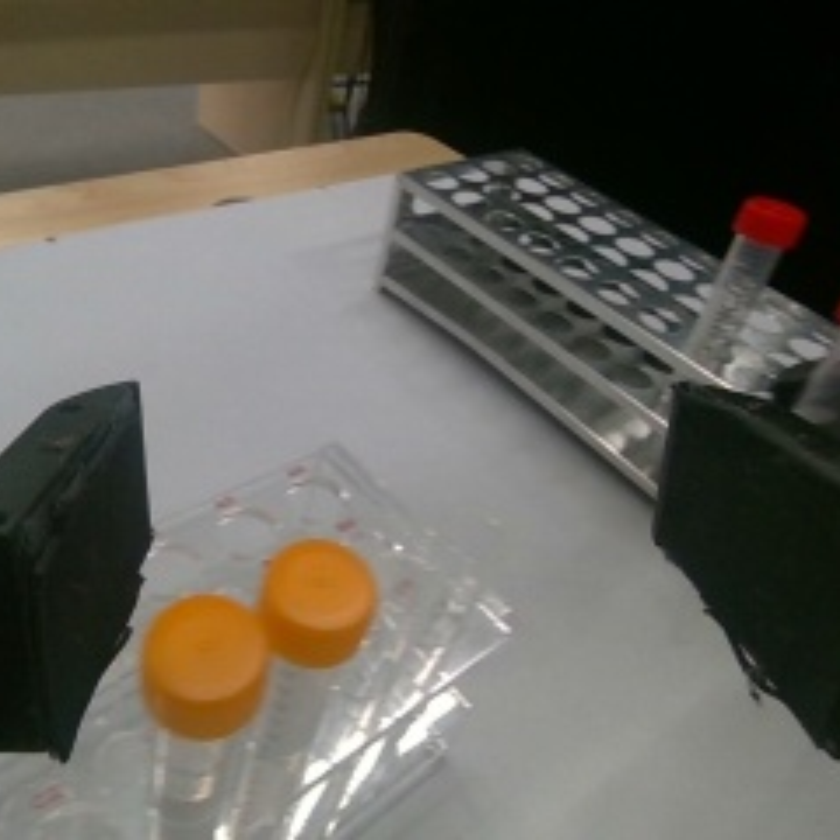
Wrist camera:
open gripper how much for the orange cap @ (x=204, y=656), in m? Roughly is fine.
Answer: It measures about 0.02 m.
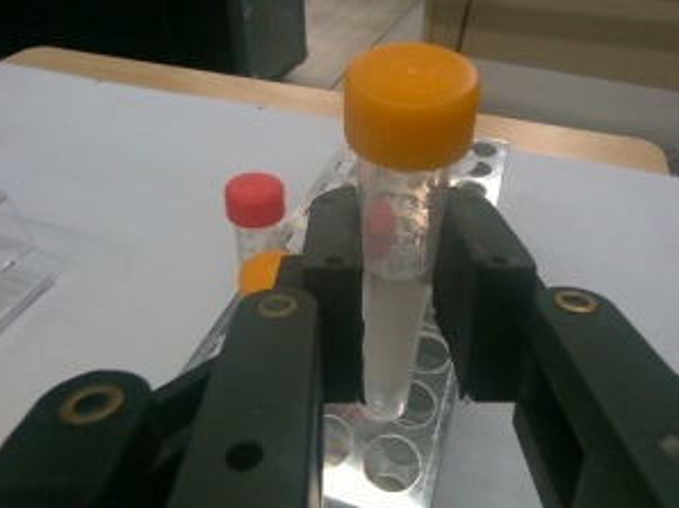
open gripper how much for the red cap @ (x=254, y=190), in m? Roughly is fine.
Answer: It measures about 0.02 m.
